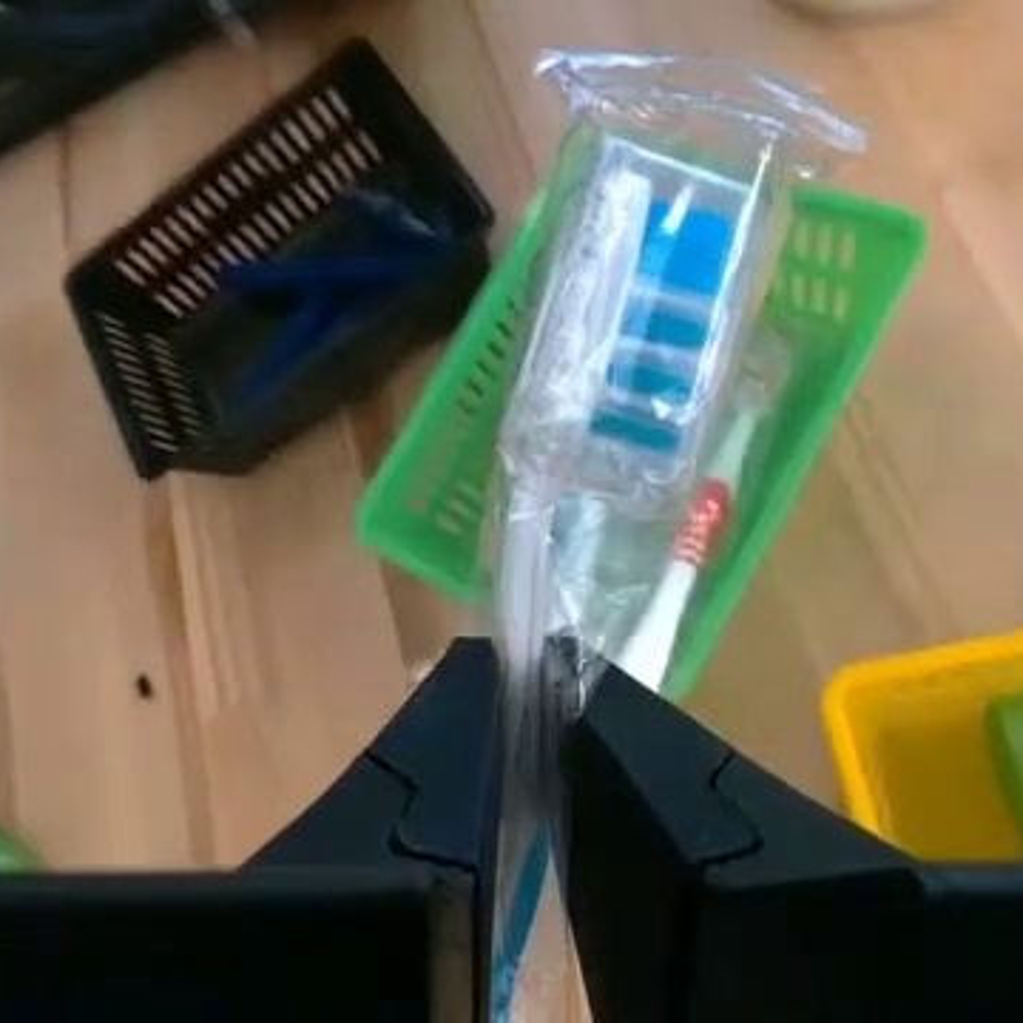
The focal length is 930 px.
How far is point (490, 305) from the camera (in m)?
0.302
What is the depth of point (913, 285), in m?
0.311
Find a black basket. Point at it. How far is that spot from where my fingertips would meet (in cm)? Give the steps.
Where the fingertips would meet: at (530, 672), depth ≈ 10.9 cm
Black basket: at (345, 143), depth ≈ 39.6 cm
Forward = object depth - fingertip depth = 39.6 - 10.9 = 28.7 cm
Right of the fingertips ≈ -5.2 cm
Down from the fingertips ≈ -17.8 cm
Straight-line distance = sqrt(forward^2 + right^2 + down^2) = sqrt(28.7^2 + (-5.2)^2 + (-17.8)^2) = 34.2 cm
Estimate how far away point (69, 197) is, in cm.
50.0
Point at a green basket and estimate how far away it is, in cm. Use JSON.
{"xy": [856, 237], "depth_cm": 26.5}
